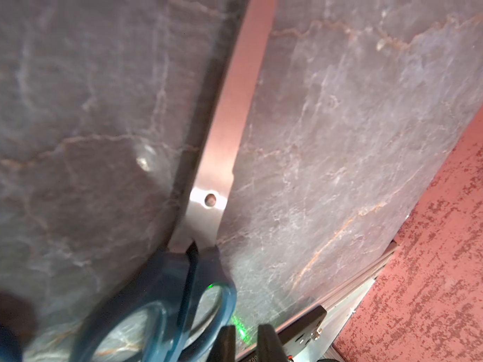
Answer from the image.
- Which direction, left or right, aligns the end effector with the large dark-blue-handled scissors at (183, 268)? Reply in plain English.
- In the photo, the large dark-blue-handled scissors at (183, 268) is found to the left of the gripper.
